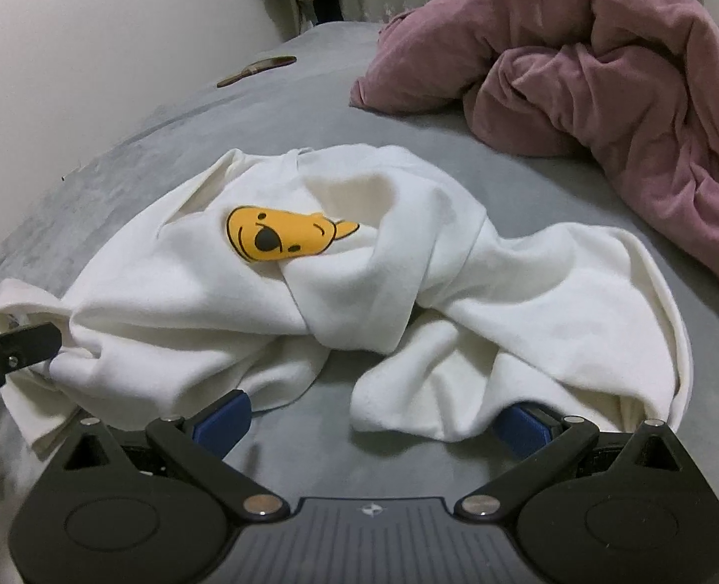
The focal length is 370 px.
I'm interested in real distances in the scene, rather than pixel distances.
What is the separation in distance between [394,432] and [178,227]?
14.3 centimetres

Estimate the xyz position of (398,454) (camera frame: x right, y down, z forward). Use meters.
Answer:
(0.017, 0.073, 0.154)

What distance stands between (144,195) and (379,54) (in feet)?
1.179

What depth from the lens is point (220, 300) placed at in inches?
5.89

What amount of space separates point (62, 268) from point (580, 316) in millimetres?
450

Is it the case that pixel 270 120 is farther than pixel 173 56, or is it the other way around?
pixel 173 56

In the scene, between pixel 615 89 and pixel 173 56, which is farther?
pixel 173 56

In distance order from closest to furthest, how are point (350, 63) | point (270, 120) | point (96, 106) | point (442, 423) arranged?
point (442, 423), point (270, 120), point (350, 63), point (96, 106)

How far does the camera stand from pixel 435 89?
1.262ft

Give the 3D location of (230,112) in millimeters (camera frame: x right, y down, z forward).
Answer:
(-214, -298, 537)

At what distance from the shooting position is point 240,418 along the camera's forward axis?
11.8 centimetres

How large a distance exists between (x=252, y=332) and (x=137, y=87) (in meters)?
1.554

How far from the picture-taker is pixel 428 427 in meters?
0.148

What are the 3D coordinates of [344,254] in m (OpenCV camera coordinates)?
(-0.007, -0.016, 0.164)

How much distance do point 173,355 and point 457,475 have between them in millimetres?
137

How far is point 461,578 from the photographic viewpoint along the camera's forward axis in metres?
0.038

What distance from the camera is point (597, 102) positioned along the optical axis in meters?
0.223

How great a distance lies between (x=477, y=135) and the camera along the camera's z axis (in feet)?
1.180

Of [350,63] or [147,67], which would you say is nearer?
[350,63]

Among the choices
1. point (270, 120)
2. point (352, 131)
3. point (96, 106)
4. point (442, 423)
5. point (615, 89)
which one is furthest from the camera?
point (96, 106)

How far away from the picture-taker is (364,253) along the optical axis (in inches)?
6.38

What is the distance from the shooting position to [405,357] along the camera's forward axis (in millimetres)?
149
